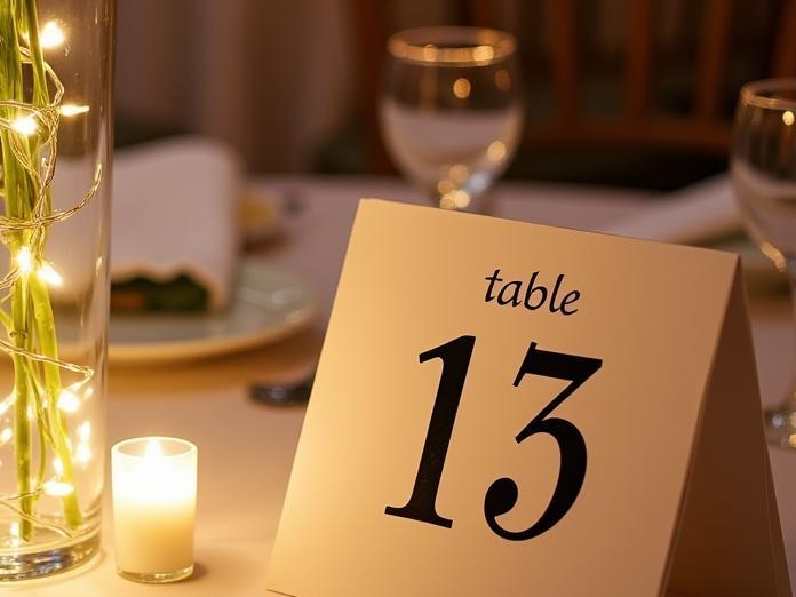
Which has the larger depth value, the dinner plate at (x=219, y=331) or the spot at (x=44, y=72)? Looks like the dinner plate at (x=219, y=331).
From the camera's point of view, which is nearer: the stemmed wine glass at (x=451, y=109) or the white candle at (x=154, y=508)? The white candle, by the look of it.
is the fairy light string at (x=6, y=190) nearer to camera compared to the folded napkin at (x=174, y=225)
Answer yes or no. yes
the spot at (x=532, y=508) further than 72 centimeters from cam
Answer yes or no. yes
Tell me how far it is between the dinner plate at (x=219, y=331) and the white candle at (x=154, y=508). That's roughly 31.4 centimeters.
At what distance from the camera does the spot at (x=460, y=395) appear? Depth: 119.0 centimeters.
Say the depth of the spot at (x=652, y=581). Depth: 112.6 centimeters.
